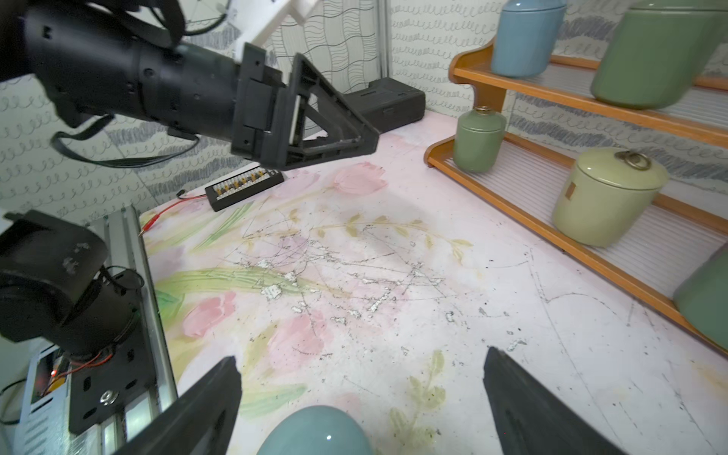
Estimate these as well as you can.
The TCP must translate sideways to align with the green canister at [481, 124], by 18.8 cm to the right.
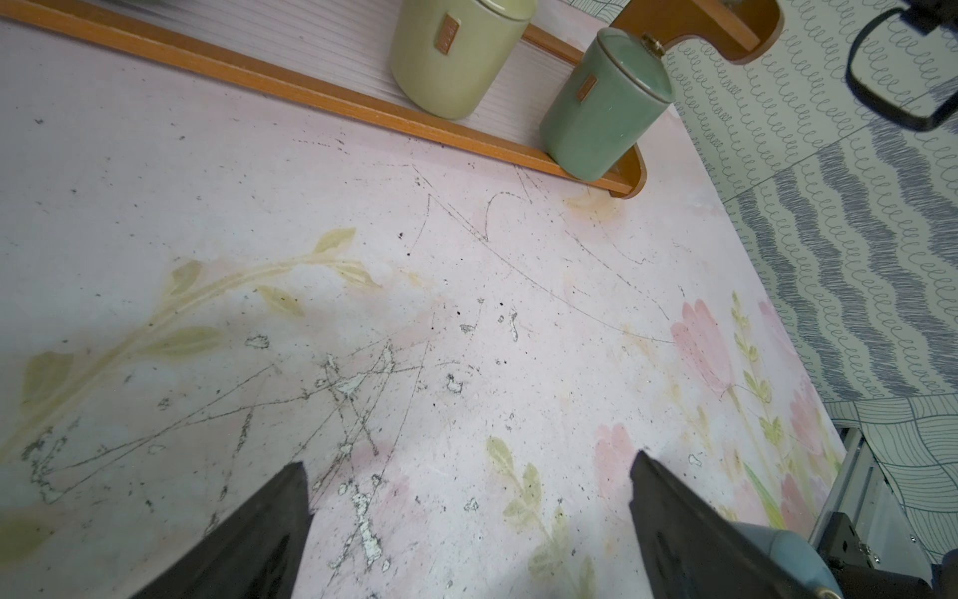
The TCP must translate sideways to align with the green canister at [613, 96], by 10.8 cm to the right.
